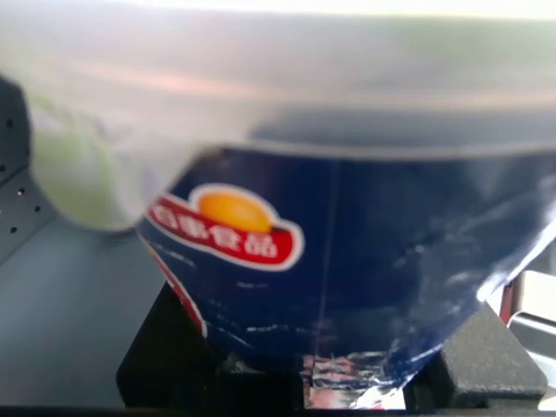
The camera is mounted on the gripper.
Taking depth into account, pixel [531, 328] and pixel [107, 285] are 397 millimeters apart.
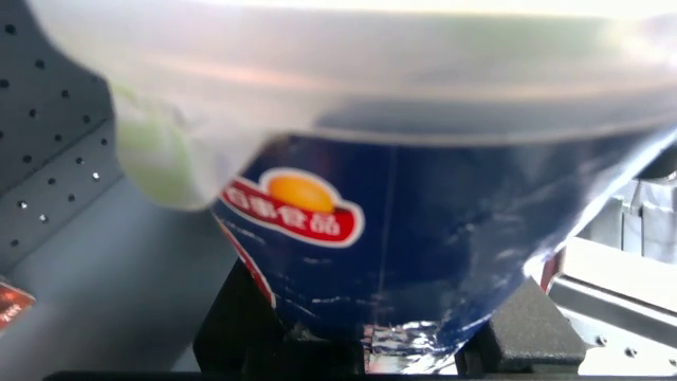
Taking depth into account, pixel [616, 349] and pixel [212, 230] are 410 millimeters apart.
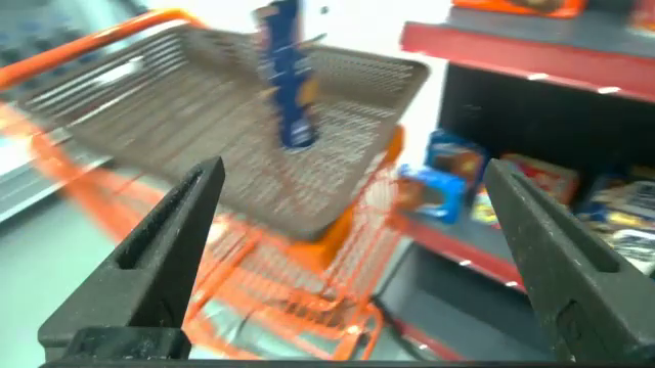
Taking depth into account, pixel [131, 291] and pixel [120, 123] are 579 millimeters apart.
